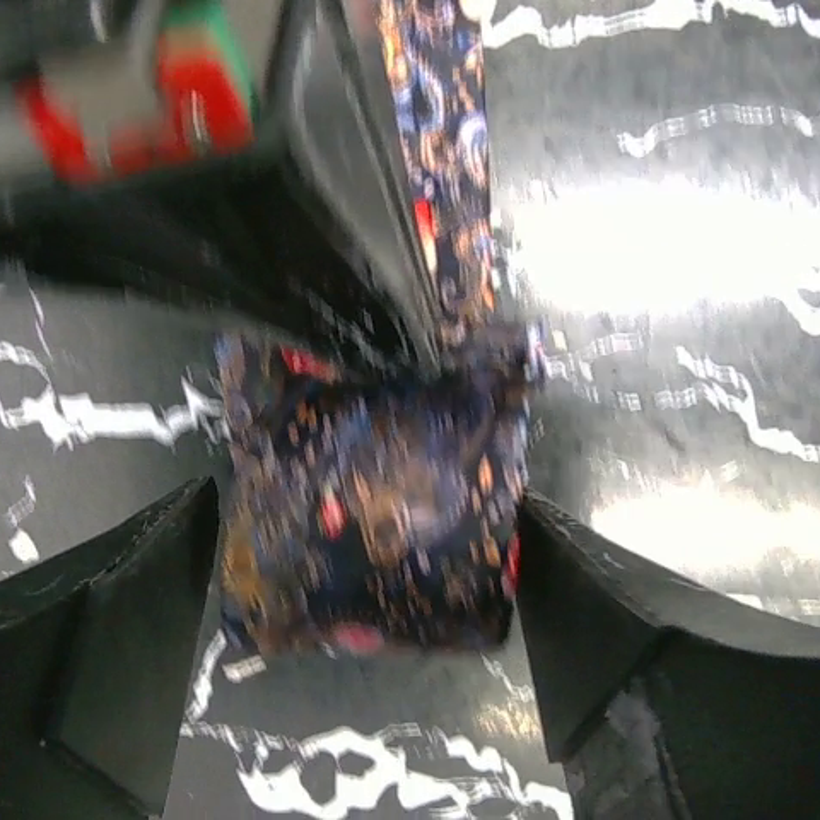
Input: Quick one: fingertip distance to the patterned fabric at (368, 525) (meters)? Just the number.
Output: 0.036
